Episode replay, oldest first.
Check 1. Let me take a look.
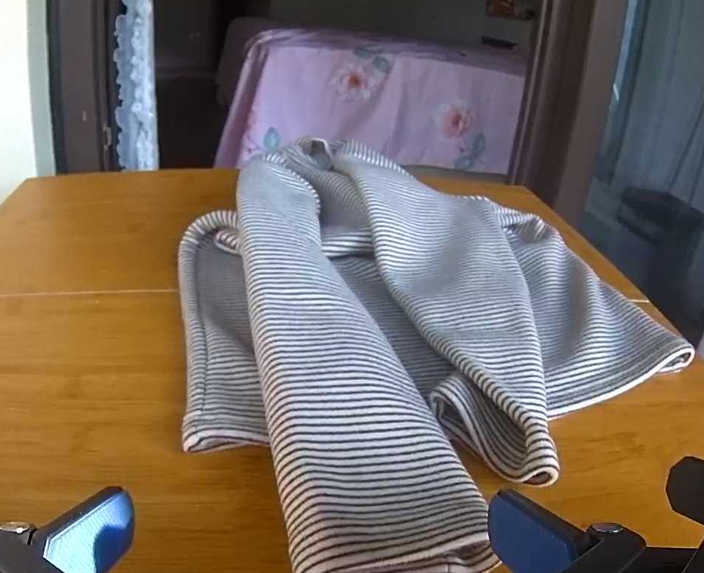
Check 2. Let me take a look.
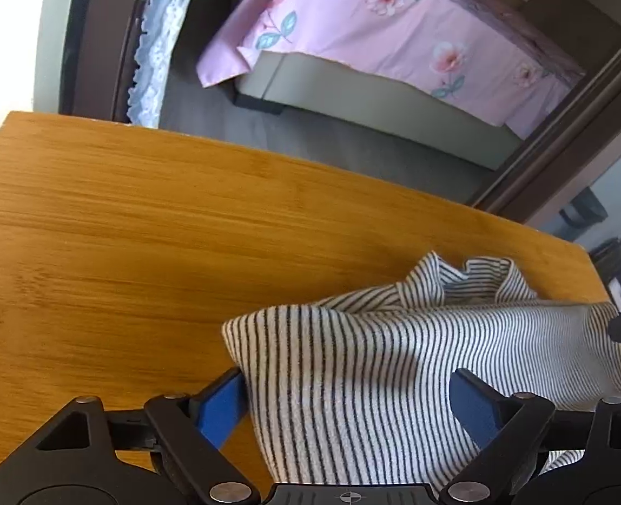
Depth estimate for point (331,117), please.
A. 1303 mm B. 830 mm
A
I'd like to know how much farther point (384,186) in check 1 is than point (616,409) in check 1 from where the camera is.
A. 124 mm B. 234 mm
A
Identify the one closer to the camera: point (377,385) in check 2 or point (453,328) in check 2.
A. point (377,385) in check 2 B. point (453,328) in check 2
A
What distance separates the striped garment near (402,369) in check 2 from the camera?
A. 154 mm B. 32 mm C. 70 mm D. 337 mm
A
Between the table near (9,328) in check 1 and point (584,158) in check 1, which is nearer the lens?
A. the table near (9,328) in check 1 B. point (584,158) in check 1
A
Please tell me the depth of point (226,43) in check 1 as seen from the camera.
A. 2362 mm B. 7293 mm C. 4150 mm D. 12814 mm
A
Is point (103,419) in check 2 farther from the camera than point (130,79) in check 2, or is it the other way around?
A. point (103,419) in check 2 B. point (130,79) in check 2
B
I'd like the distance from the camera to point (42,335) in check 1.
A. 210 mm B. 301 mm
B
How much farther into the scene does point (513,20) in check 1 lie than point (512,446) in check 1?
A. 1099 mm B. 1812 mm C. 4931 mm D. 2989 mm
D
